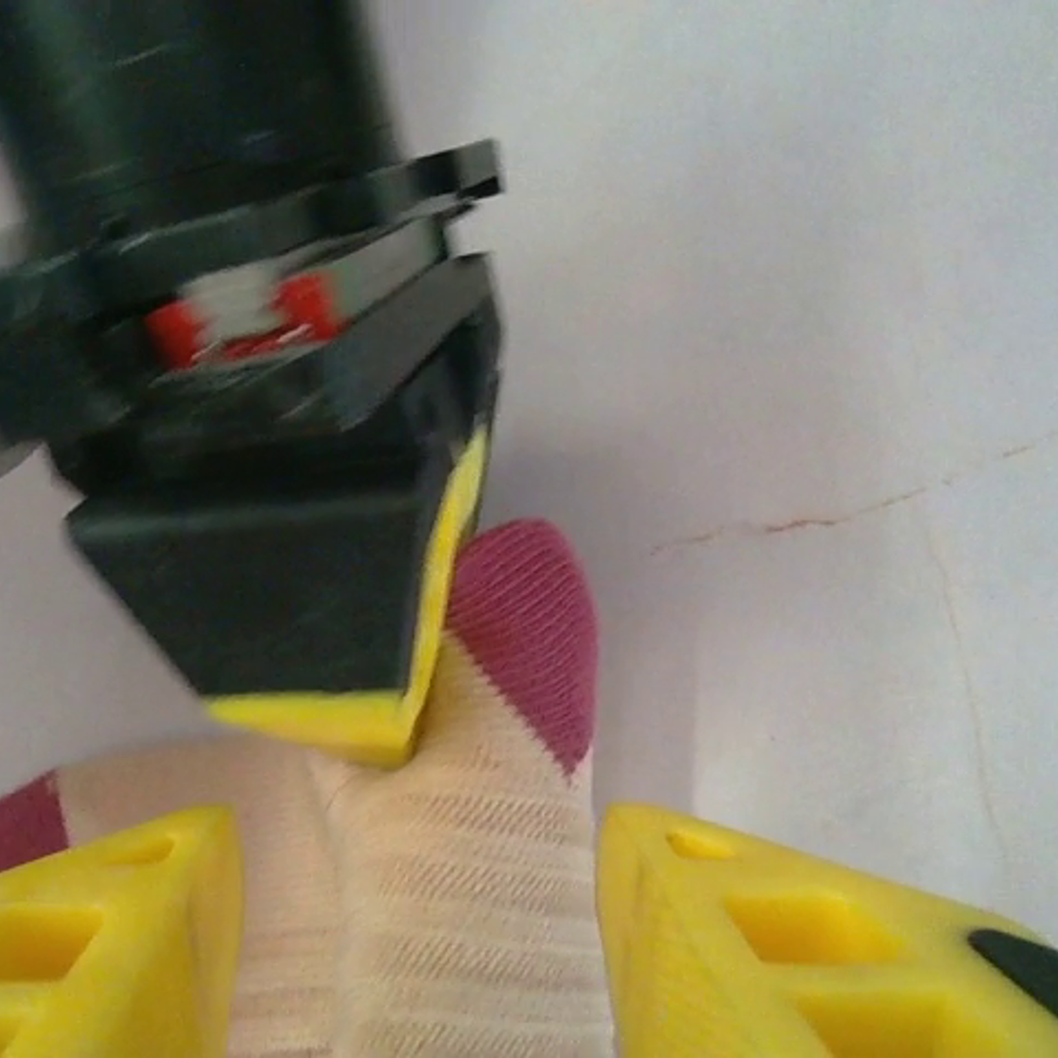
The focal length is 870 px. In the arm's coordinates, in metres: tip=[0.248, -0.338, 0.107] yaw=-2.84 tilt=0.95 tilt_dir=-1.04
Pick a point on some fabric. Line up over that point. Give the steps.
Fabric: at (419, 893)
Where the gripper would land: (515, 882)
Gap right in the image ~ -0.014 m
Gap up in the image ~ -0.002 m
Image right, in the arm's axes = (cos(yaw), sin(yaw)) = (cos(-2.84), sin(-2.84)) = (-0.955, -0.297)
Image up, in the arm's axes = (-sin(yaw), cos(yaw)) = (0.297, -0.955)
Move = gap right * image right + gap up * image up = -0.014 * (-0.955, -0.297) + (-0.002) * (0.297, -0.955) = (0.013, 0.006) m
New position = tip + move = (0.248, -0.338) + (0.013, 0.006) = (0.261, -0.332) m
Distance to move = sqrt(0.013**2 + 0.006**2) = 0.014 m
Already lined up (within 0.02 m)? 0.014 < 0.02, so yes
